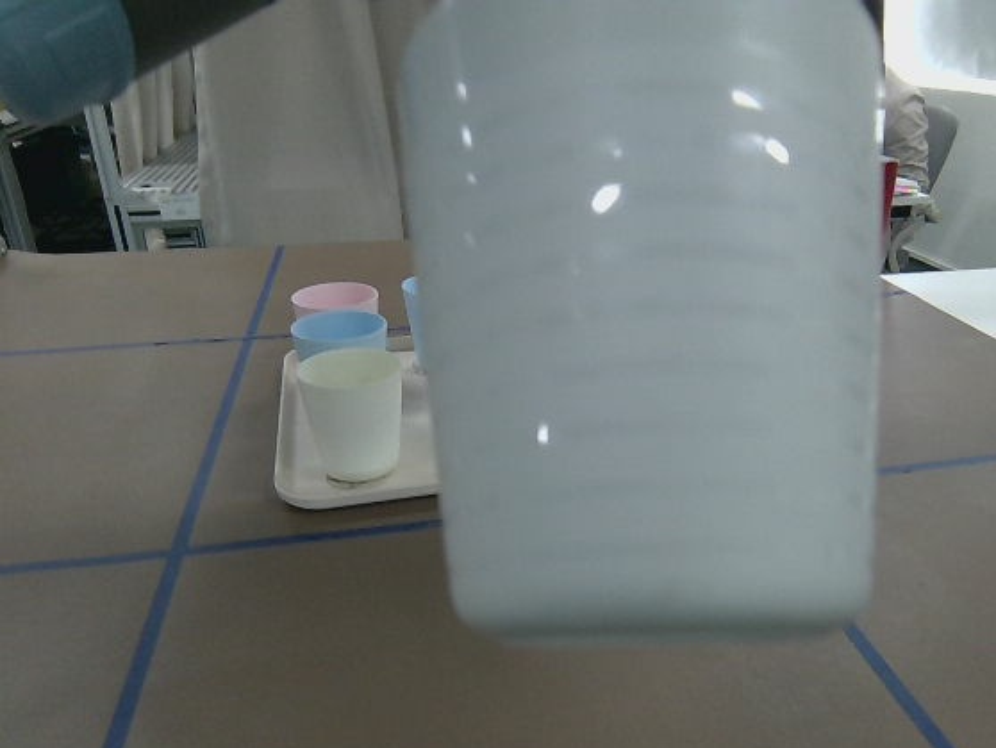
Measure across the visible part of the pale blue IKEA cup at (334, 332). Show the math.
Physical span ≈ 7.4 cm
Endpoints: (294, 338), (386, 326)
Apparent span = √((386 − 294)² + (338 − 326)²) = 93 px
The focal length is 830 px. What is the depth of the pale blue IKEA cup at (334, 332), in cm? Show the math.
Depth = focal length × physical span / apparent span = 830 × 7.4 / 93 = 66.0 cm
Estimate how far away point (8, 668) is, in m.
0.447
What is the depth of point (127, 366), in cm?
82.2
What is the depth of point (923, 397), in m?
0.768
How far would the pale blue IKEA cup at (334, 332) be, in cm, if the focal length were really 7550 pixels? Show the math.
Depth = focal length × physical span / apparent span = 7550 × 7.4 / 93 = 600.8 cm
